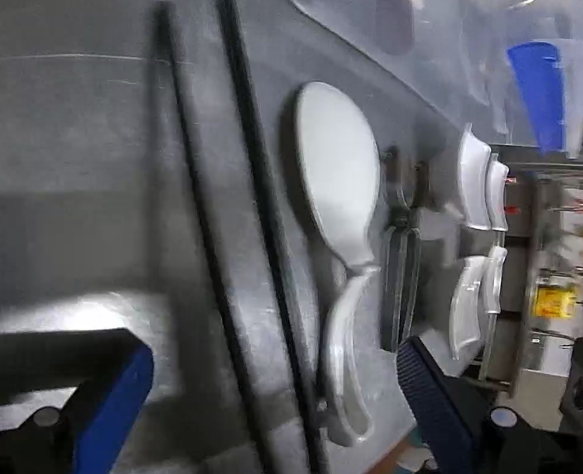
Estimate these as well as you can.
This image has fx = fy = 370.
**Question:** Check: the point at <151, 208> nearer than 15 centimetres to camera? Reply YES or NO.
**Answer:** YES

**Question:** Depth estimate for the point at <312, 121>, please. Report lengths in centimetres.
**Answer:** Looks like 17.1 centimetres.

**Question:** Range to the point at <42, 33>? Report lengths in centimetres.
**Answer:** It's about 8.0 centimetres away.

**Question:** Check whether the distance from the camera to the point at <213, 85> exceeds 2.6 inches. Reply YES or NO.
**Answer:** YES

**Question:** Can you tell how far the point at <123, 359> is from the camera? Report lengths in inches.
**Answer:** 3.6 inches.

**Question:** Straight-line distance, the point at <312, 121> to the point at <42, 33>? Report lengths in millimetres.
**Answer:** It's about 124 millimetres.

